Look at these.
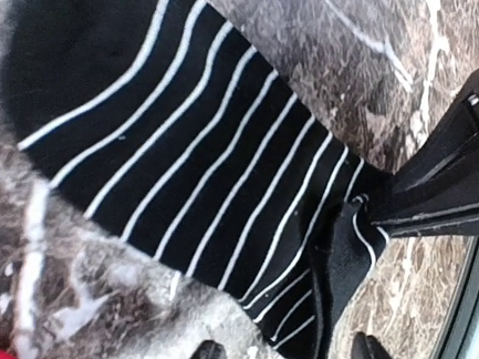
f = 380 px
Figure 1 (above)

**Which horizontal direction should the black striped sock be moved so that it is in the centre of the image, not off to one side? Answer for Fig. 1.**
right

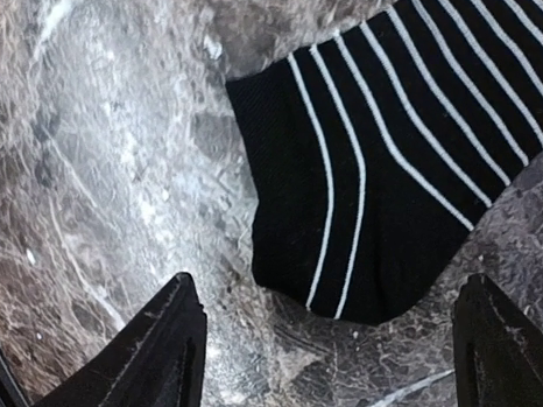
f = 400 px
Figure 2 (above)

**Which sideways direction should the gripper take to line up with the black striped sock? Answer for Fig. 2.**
right

